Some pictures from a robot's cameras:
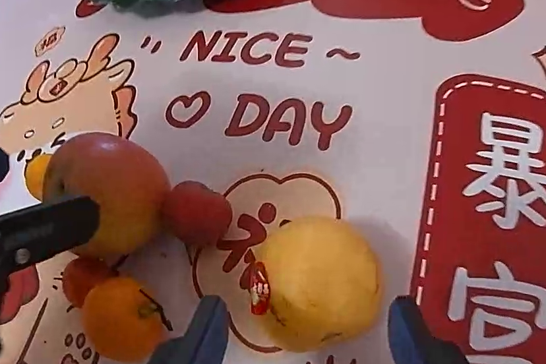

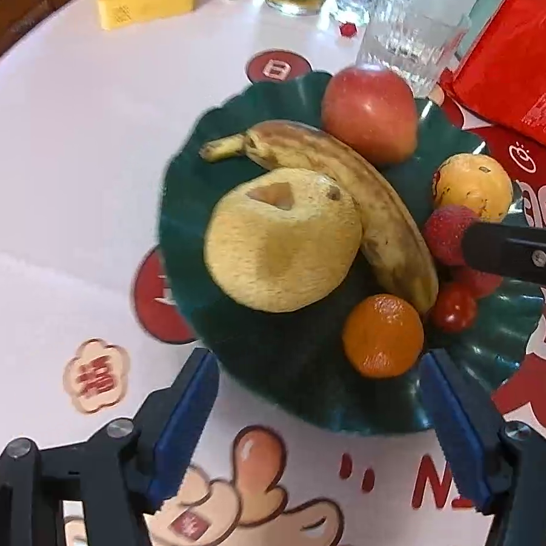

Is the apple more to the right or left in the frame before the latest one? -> left
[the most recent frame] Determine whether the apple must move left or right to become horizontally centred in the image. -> left
